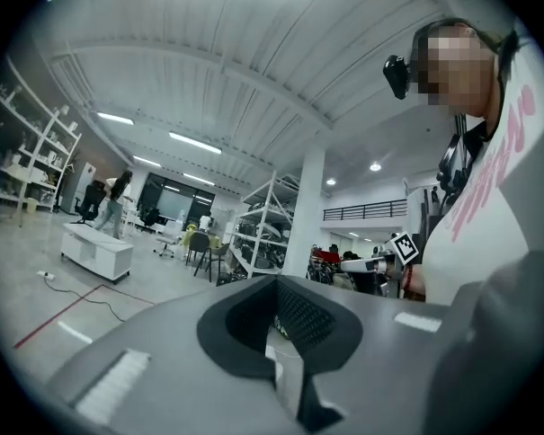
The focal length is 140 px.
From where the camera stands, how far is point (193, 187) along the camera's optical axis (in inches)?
197.22

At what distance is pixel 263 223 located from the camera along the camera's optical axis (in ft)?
5.839

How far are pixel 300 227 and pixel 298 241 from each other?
0.181 m

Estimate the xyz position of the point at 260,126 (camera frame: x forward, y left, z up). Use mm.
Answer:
(2178, 220, 1667)

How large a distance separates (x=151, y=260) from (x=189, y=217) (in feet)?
9.370

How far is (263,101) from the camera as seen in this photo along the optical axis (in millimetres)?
1635

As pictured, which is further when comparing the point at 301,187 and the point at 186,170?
the point at 186,170

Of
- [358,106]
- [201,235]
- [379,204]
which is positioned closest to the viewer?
[358,106]

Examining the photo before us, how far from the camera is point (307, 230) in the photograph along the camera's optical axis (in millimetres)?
1800

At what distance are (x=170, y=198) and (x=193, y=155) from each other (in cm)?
218.9

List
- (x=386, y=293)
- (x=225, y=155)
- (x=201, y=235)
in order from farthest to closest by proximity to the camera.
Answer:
(x=225, y=155)
(x=201, y=235)
(x=386, y=293)

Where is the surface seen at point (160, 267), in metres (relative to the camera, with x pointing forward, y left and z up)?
(2.089, 2.100, -0.964)

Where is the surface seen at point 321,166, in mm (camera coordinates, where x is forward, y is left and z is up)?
(2011, -792, 812)

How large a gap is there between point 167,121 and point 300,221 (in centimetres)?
356.2

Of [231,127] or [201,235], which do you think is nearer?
[231,127]

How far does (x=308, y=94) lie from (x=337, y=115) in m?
0.530

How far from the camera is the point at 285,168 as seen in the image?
2.972 meters

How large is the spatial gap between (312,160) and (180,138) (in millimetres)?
2683

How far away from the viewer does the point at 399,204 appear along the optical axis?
502.4 cm

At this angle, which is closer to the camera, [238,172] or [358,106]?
[358,106]

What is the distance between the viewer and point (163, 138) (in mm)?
2925

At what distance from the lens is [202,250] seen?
9.056 feet

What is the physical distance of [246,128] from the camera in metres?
2.280
